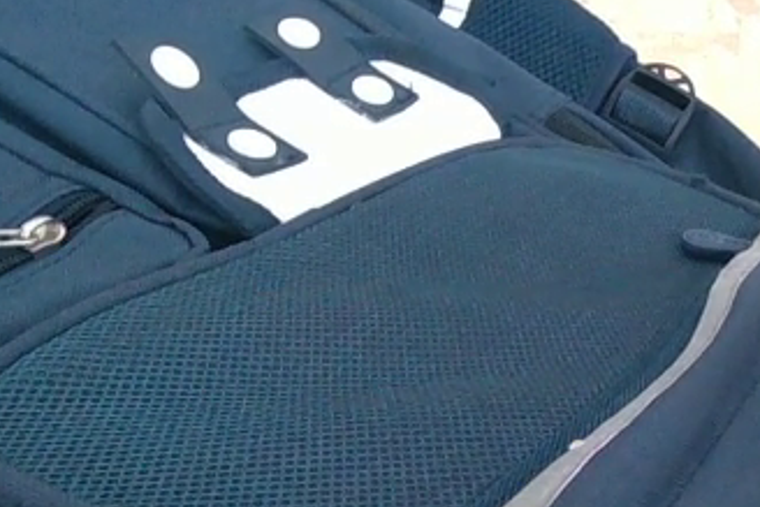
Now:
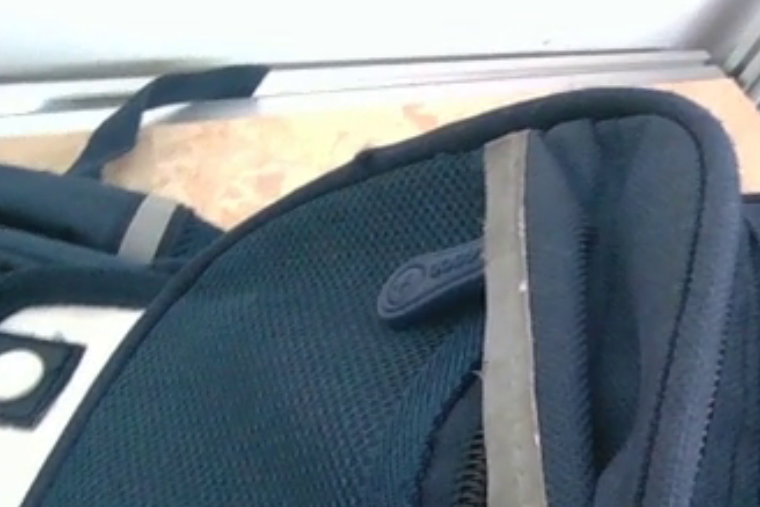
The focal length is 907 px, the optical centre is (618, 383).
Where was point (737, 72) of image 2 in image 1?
out of view
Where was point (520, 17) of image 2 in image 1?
out of view
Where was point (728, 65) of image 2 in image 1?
out of view
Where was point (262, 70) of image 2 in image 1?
out of view
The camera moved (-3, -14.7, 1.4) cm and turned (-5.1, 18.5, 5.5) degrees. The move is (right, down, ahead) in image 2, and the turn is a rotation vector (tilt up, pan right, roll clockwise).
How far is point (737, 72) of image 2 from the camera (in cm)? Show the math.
Same point in image 1: out of view, so can't triangulate
Depth ≈ 83.5 cm
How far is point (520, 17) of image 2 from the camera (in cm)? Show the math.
Same point in image 1: out of view, so can't triangulate
Depth ≈ 64.7 cm
